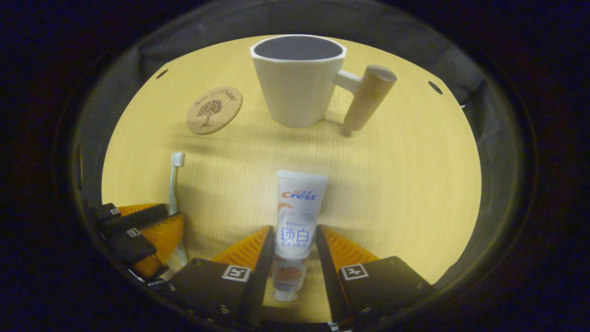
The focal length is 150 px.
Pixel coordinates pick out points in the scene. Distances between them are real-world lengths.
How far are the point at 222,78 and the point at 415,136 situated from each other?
0.35 m

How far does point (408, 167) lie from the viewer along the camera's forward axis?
0.16m

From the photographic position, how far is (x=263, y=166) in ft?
0.53

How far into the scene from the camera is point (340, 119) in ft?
0.57

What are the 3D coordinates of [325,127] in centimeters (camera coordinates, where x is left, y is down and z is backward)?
(-3.7, -5.9, -17.2)

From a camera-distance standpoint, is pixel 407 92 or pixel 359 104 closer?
pixel 359 104

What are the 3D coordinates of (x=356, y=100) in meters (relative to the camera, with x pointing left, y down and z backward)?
(-0.051, -0.065, -0.103)

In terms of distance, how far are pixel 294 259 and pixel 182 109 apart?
305mm

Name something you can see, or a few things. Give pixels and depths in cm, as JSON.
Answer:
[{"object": "toothpaste", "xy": [297, 216], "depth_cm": 12.2}, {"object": "cup", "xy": [297, 83], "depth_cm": 9.5}]

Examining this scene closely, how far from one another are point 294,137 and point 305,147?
0.065ft

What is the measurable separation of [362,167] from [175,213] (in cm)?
24.6

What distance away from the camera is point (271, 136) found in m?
0.17

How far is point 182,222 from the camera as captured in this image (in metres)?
0.13

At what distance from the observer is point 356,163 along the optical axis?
162 mm

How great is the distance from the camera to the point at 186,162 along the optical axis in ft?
0.54

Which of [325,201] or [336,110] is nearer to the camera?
[325,201]

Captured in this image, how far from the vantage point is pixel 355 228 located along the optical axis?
0.14 meters

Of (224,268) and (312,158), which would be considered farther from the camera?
(312,158)
